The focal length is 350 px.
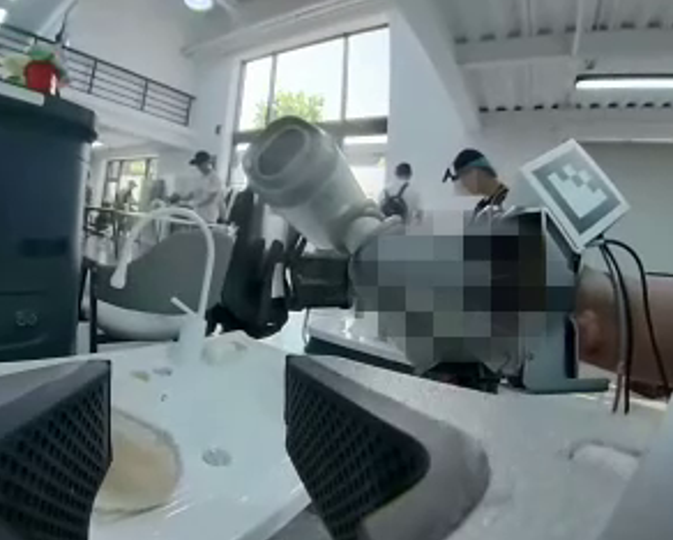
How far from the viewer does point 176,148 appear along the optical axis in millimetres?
6489

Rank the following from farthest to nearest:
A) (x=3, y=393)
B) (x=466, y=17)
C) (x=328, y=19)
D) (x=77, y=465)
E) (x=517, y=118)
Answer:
(x=328, y=19) > (x=517, y=118) > (x=466, y=17) > (x=77, y=465) > (x=3, y=393)

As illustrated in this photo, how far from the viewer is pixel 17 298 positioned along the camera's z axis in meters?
0.526

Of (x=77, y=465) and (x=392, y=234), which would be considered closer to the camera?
(x=77, y=465)

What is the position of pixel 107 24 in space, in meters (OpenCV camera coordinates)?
(-3.907, -4.416, 4.290)

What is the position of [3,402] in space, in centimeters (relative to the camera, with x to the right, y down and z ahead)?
(-7.3, 3.8, 5.8)

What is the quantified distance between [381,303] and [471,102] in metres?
4.476

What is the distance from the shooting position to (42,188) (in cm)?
53.2

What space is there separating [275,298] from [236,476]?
0.953 metres

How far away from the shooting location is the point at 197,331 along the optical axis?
2.474 feet

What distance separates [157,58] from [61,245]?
23.351 ft

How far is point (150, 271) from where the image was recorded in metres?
0.907

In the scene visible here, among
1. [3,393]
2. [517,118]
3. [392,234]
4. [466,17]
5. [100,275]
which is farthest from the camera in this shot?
[517,118]

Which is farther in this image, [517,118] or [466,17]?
[517,118]

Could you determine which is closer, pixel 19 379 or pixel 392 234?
pixel 19 379

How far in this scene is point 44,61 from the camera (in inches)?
17.00

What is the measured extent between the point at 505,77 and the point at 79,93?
650.2 centimetres

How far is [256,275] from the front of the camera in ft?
5.121

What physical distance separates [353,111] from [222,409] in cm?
578.7

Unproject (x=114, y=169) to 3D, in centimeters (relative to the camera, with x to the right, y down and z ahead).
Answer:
(-420.8, -182.7, 556.5)

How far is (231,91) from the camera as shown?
6380mm

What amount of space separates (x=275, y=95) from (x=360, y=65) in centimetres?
183.2

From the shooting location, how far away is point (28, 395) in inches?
2.58
